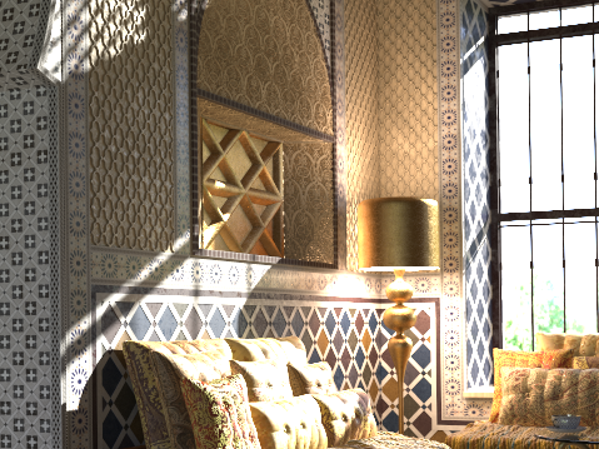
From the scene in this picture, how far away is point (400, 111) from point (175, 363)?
4961 mm

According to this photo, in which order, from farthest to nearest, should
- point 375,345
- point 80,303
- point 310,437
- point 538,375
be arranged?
1. point 375,345
2. point 538,375
3. point 310,437
4. point 80,303

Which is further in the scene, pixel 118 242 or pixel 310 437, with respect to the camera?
pixel 310 437

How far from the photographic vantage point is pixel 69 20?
6.77 meters

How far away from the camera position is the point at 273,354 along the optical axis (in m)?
8.28

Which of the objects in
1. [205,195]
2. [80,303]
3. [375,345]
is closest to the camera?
[80,303]

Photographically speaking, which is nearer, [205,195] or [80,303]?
[80,303]

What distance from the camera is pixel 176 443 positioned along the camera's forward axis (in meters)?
6.72

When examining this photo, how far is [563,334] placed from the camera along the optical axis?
9994 millimetres

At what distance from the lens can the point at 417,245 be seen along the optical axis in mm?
9748

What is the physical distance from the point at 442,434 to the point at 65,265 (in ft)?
17.0

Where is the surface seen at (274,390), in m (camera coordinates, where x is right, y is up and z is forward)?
(-0.17, -1.16, 7.63)

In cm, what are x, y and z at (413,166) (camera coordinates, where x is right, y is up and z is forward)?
(112, 56, 1093)

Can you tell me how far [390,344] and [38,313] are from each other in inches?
165

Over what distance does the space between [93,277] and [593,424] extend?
4.65m

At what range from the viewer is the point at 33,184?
6632mm

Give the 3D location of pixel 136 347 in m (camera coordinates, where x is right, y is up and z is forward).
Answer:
(-1.02, -0.77, 6.96)

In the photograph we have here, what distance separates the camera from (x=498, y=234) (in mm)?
11464

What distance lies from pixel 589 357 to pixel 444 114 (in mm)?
2773

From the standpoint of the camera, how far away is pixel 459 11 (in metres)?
10.8

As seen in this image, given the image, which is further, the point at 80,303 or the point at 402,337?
the point at 402,337

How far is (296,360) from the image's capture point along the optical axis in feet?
28.1

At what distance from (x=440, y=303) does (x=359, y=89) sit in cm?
220
